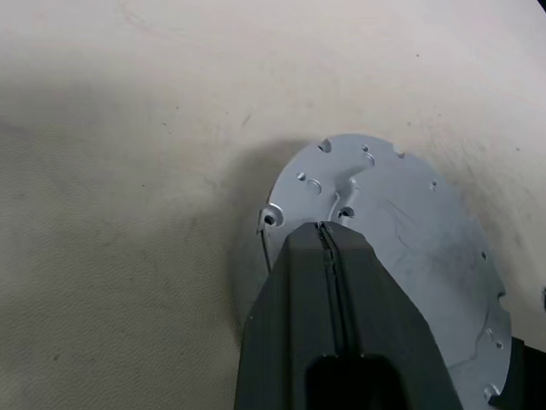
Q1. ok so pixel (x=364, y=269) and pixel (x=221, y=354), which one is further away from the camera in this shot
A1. pixel (x=221, y=354)

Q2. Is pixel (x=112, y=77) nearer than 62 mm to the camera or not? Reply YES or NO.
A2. NO.

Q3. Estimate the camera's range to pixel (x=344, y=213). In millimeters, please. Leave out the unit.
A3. 120

